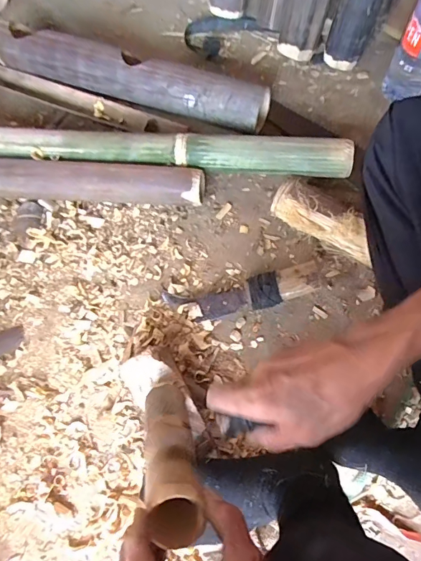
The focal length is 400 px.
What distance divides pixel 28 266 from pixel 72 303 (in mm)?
99

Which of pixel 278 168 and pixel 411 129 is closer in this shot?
pixel 411 129

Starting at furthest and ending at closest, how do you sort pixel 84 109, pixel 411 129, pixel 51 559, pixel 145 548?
pixel 84 109, pixel 51 559, pixel 411 129, pixel 145 548

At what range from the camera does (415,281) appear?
42.9cm

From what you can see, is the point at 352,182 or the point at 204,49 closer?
the point at 352,182

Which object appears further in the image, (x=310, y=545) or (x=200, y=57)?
(x=200, y=57)

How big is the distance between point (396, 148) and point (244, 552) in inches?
16.68

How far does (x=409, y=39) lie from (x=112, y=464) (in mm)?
756

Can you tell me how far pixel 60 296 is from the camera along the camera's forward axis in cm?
64.0

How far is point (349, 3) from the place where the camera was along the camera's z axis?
0.629 meters

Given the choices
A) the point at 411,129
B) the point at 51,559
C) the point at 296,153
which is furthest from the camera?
the point at 296,153

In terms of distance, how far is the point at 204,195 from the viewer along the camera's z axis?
680mm

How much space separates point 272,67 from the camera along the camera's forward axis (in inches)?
30.23

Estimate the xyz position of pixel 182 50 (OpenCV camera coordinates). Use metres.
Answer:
(-0.050, -0.431, 0.792)

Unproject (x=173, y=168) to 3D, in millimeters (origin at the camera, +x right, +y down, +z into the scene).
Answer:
(-56, -172, 644)

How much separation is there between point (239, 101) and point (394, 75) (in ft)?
0.977

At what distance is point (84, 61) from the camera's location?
70.8cm

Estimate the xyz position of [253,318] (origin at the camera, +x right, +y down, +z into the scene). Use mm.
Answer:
(67, 59, 605)

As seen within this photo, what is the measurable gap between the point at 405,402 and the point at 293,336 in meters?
0.183

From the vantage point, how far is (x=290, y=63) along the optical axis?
0.753m

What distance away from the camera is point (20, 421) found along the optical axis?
57.6 centimetres

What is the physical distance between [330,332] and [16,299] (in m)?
0.486

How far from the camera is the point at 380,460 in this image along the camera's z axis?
17.44 inches
